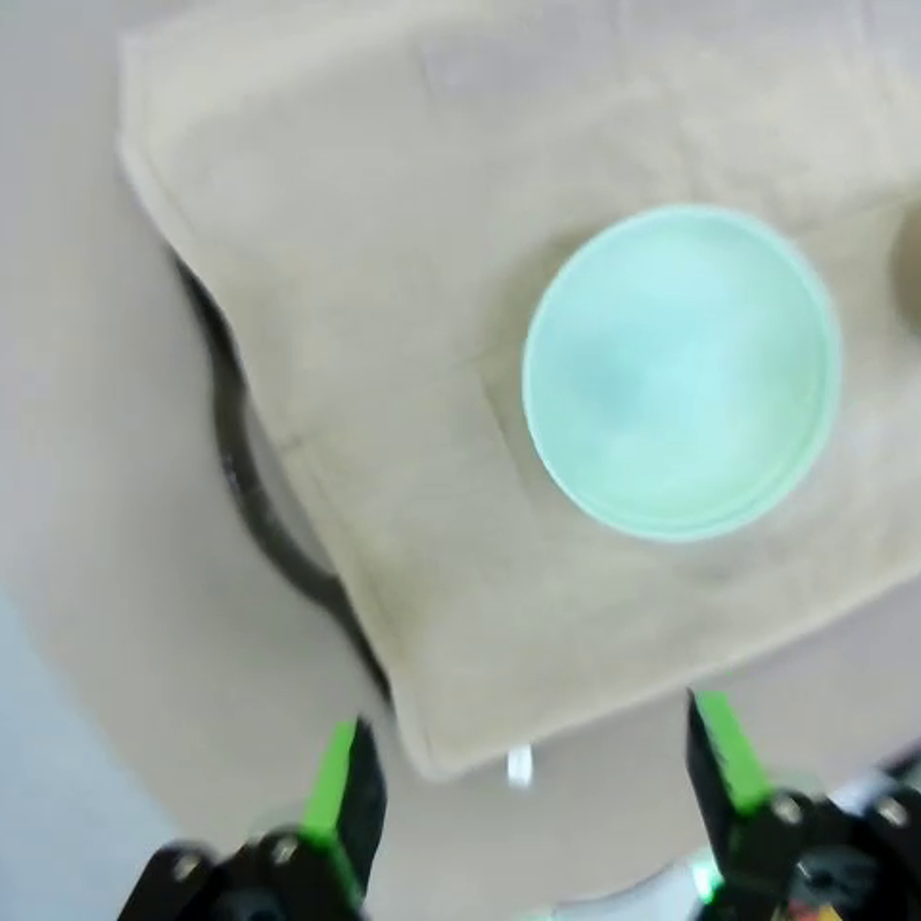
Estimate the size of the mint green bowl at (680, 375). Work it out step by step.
True span ≈ 13.0 cm
Edges: (682, 206), (682, 540)
Span in the image = 540 - 206 = 334 px
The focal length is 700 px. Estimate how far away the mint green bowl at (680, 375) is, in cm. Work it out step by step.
Depth = focal length * true span / span in the image = 700 * 13.0 / 334 = 27.2 cm
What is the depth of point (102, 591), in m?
0.271
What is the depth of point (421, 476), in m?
0.279
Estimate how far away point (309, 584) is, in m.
0.284
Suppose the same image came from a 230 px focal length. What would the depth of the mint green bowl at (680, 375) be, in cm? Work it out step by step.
Depth = focal length * true span / span in the image = 230 * 13.0 / 334 = 9.0 cm
